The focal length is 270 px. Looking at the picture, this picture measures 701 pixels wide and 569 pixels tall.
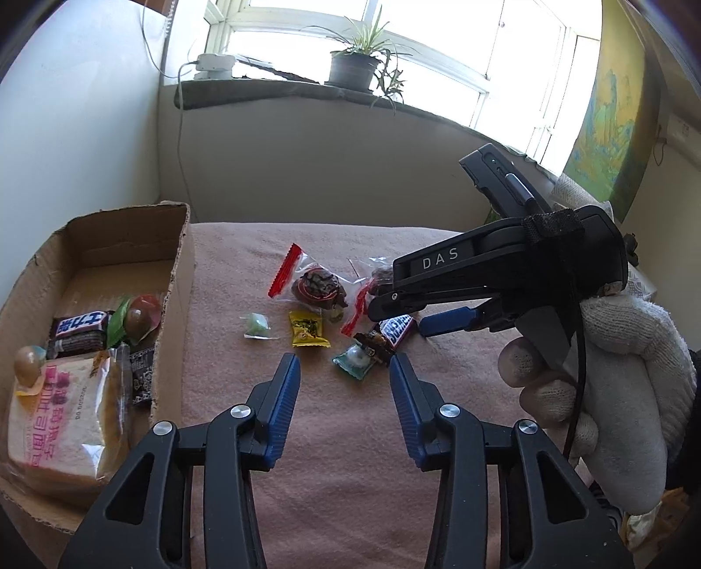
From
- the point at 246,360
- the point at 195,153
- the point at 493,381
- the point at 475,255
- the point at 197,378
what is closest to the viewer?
the point at 475,255

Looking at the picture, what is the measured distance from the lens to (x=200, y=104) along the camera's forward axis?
47.4cm

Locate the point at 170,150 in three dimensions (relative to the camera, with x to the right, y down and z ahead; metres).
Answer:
(-0.454, -0.366, 0.522)

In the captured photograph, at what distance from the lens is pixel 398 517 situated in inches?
4.59

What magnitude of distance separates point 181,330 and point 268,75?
1.119 meters

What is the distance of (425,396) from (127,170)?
63.3 cm

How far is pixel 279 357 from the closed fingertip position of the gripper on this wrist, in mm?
80

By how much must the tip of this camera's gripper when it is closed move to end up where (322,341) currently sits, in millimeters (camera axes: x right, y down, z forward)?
(-17, 3, 70)

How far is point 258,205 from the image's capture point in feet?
2.308

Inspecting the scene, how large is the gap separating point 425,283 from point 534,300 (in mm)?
61

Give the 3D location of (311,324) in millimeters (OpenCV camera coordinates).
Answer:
(-26, 26, 211)

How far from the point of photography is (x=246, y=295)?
230 millimetres

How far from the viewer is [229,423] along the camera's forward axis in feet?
0.232

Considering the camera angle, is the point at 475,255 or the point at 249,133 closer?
the point at 475,255

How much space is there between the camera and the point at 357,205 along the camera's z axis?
0.793 meters

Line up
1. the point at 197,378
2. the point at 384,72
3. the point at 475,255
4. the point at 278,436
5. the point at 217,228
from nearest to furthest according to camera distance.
the point at 278,436
the point at 475,255
the point at 197,378
the point at 217,228
the point at 384,72

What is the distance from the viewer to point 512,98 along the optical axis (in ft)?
4.168

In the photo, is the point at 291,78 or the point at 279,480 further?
the point at 291,78

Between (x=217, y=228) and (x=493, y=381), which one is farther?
(x=217, y=228)

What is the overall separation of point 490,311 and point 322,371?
0.134m

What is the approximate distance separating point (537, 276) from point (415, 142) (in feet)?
2.473

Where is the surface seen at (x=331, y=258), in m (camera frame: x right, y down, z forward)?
(-0.016, -0.036, 0.297)

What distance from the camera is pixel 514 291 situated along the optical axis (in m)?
0.122

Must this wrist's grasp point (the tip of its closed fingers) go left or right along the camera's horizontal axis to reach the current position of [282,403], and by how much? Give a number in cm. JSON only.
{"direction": "left", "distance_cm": 2.1}

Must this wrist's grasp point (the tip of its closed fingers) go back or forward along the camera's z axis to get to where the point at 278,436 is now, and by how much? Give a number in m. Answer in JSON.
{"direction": "back", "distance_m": 0.054}

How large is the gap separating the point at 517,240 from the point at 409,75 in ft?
5.333

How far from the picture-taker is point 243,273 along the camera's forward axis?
24.8 cm
